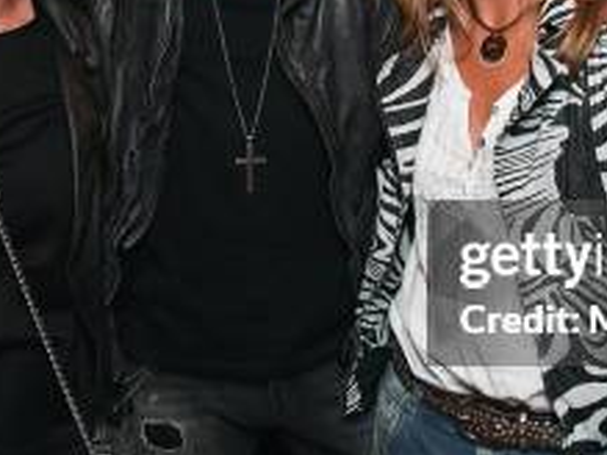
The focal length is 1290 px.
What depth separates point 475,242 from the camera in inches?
61.6

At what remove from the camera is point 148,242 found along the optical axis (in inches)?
73.9

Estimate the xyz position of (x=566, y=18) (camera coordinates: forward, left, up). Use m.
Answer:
(1.49, -0.31, 0.24)

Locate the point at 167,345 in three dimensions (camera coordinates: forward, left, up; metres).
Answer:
(1.91, 0.20, -0.17)

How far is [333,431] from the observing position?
194 centimetres

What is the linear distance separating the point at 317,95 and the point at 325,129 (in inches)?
2.0

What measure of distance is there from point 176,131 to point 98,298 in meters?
0.27

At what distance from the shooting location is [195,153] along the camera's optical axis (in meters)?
1.84

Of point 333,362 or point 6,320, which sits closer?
point 6,320

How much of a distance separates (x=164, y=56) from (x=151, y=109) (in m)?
0.08

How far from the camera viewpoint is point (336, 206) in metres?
1.85

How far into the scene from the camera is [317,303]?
1878mm

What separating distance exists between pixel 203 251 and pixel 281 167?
163 mm

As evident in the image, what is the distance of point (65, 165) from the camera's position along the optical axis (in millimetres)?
1593

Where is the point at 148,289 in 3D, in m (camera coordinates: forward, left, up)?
(1.91, 0.23, -0.09)

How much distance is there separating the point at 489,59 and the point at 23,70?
581 millimetres

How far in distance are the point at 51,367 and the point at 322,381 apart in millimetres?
455

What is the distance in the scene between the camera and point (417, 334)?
5.35 ft

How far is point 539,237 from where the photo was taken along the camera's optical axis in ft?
5.00
